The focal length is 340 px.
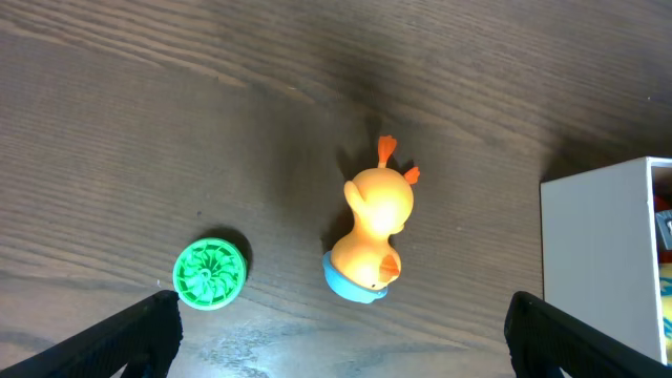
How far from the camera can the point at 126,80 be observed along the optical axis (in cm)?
29.0

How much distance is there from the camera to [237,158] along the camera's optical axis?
11.40 inches

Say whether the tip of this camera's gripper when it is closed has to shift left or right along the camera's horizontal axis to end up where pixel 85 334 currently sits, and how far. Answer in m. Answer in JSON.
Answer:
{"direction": "left", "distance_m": 0.050}

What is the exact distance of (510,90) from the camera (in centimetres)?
32.9

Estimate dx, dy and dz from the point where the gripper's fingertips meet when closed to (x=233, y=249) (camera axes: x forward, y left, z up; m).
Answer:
(0.160, 0.078, -0.011)

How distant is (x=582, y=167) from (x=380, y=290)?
0.24 m

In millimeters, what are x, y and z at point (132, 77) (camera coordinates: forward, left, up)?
(291, 178, 97)

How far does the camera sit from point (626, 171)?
0.23m

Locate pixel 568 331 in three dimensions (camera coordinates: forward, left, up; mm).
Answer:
(71, -48, -30)

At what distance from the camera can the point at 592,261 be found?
249 millimetres

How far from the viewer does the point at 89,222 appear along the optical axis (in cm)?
26.8

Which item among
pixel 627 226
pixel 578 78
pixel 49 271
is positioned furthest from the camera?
pixel 578 78

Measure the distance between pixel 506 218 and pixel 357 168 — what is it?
14.3cm

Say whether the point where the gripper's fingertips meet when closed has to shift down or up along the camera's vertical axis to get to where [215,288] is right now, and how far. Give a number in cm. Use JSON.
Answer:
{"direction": "down", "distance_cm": 3.8}

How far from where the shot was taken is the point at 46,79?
283mm

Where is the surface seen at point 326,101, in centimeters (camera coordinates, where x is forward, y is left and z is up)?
(30.6, 1.2, 8.0)

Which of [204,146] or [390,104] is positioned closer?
[204,146]

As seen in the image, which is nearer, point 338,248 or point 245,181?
point 338,248

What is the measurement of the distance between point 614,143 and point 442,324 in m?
0.25

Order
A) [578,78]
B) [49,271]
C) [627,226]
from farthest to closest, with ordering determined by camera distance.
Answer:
1. [578,78]
2. [49,271]
3. [627,226]

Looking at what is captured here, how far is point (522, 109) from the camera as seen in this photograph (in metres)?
0.33

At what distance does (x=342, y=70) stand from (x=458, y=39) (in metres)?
0.12

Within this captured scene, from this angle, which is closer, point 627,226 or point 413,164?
point 627,226

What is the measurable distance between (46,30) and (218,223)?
22.4 cm

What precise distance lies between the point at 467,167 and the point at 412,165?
0.05 metres

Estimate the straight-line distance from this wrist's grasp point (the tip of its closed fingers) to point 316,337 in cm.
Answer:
19.8

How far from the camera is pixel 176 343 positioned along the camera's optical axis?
9.4cm
